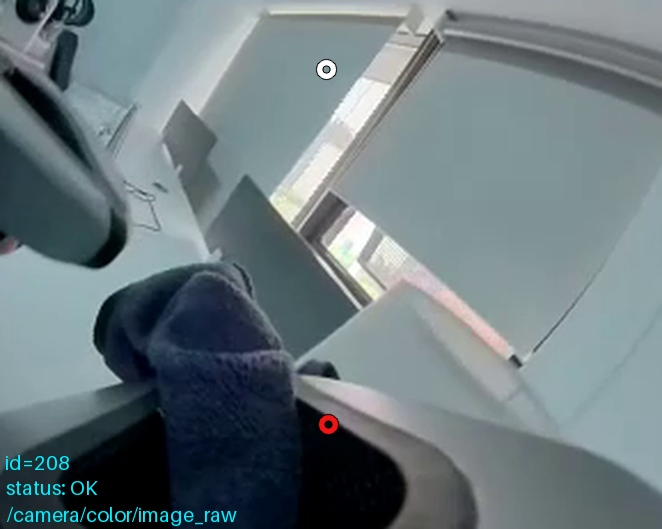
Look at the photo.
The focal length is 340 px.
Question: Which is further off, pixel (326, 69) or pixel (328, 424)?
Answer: pixel (326, 69)

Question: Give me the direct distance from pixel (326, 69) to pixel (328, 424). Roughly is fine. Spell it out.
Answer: one thousand four hundred thirteen millimetres

